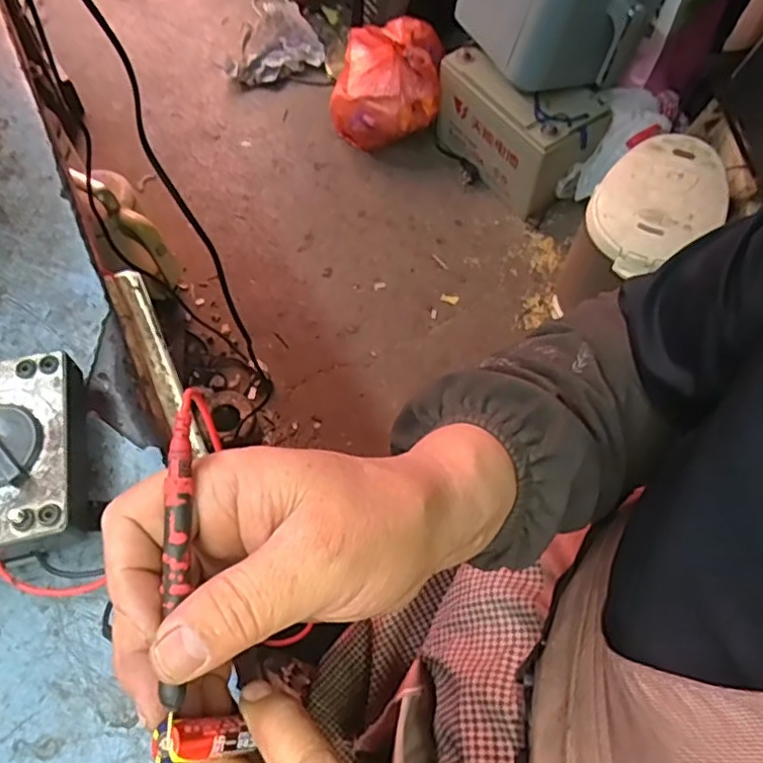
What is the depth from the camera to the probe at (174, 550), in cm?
22.2
